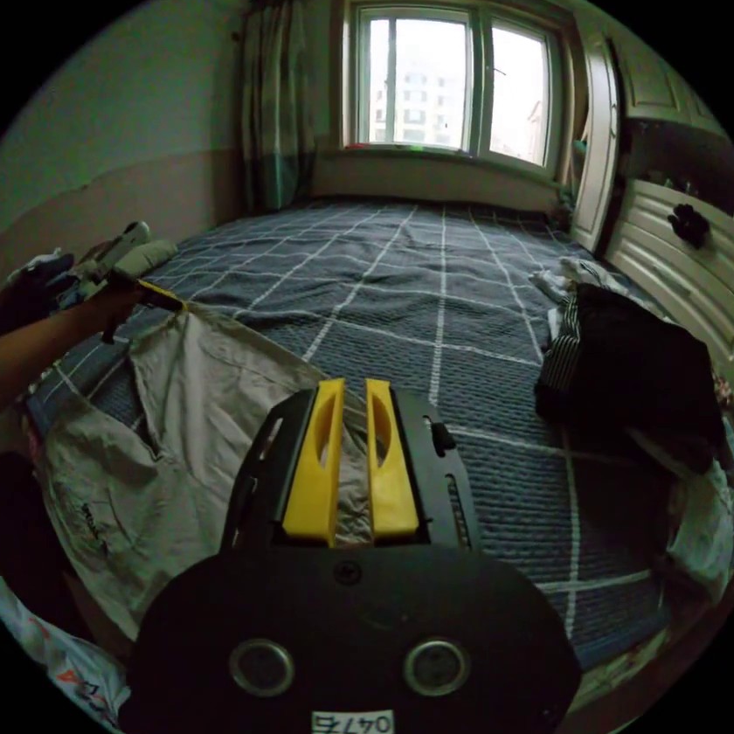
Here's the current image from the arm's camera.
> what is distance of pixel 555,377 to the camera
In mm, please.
262 millimeters
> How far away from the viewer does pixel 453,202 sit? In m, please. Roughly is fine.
1.43 meters
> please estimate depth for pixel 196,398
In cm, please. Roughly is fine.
26 centimeters
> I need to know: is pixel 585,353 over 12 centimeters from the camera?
yes
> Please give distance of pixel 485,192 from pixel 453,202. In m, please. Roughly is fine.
0.24 meters
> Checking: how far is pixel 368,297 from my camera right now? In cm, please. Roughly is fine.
49 centimeters
